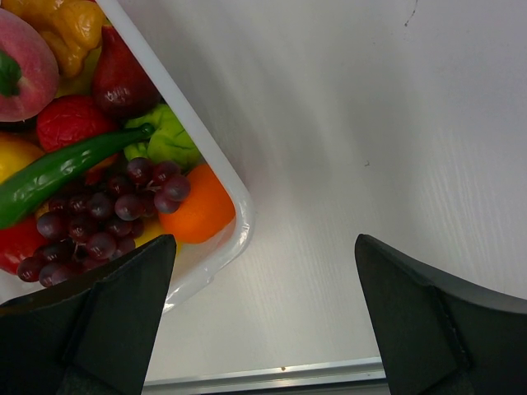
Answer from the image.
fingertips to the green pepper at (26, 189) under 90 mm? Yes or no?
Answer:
no
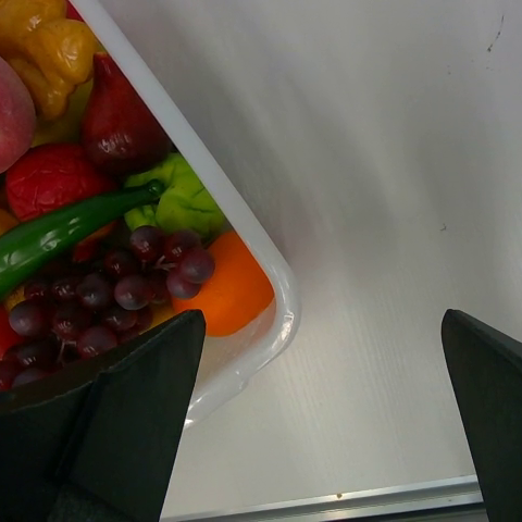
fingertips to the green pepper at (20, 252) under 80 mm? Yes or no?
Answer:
no
